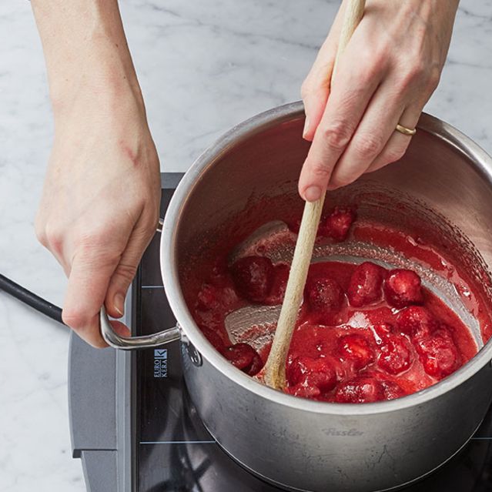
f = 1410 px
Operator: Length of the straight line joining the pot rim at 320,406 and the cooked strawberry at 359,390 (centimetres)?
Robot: Roughly 11.5 centimeters in a straight line.
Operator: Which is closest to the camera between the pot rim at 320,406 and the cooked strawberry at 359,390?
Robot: That would be the pot rim.
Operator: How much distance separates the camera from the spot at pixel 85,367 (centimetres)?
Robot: Depth: 87.1 centimeters.
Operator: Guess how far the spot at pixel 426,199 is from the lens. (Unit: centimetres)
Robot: 91.3 centimeters, roughly.
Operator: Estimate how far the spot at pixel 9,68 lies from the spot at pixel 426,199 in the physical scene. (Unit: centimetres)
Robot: Estimated: 33.1 centimeters.
